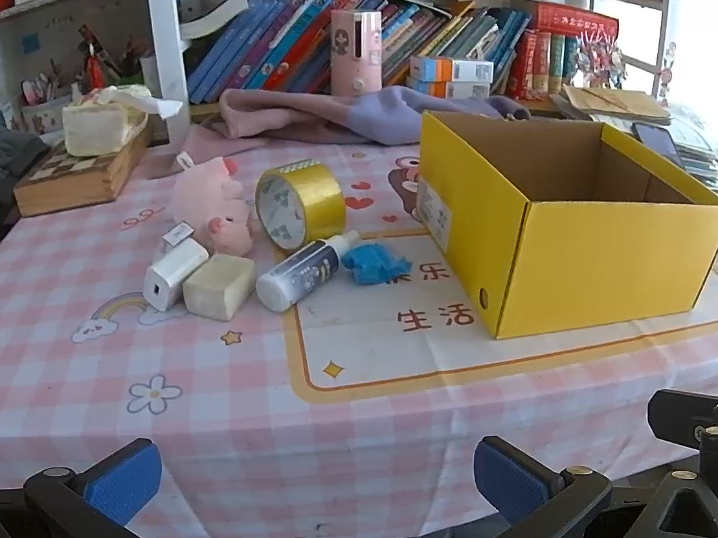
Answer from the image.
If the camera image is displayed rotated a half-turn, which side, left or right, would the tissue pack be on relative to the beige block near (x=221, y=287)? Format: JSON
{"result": "right"}
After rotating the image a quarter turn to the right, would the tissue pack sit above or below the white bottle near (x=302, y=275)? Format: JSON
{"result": "above"}
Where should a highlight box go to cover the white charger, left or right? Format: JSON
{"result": "left"}
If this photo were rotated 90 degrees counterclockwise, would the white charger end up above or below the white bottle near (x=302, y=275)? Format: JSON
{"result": "below"}
